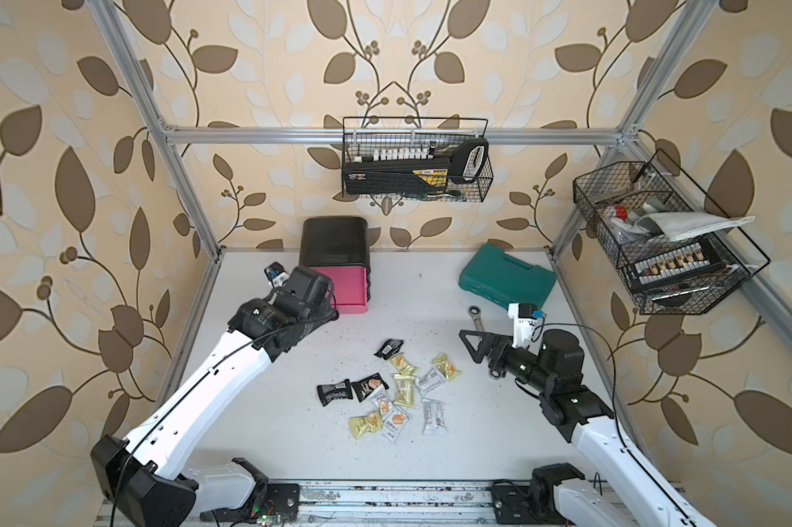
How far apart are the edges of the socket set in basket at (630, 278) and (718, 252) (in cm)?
13.7
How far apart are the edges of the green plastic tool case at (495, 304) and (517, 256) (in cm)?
20.7
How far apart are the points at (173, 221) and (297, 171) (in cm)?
38.4
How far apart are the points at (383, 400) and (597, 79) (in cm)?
91.2
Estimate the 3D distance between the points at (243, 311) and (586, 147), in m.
0.993
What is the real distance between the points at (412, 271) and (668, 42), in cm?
79.7
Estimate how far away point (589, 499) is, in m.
0.591
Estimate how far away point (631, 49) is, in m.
0.794
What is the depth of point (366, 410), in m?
0.886
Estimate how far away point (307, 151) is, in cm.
98.5
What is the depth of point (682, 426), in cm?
78.1
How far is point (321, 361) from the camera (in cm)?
97.6
